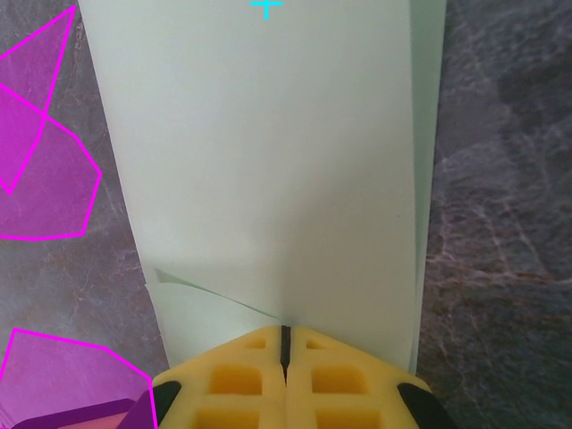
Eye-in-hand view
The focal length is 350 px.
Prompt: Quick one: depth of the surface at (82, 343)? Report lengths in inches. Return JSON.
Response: {"value_in": 8.0}

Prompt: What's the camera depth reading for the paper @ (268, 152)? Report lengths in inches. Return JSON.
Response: {"value_in": 3.1}

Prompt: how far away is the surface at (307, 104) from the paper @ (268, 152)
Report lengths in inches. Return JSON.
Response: {"value_in": 0.6}

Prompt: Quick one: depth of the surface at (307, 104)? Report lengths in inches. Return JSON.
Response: {"value_in": 2.8}

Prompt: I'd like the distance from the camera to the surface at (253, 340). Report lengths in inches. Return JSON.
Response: {"value_in": 3.2}

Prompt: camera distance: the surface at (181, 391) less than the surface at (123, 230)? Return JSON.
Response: {"value": true}

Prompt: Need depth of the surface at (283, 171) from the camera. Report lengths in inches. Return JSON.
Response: {"value_in": 3.1}

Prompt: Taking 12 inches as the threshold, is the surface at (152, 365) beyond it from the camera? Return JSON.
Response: {"value": false}

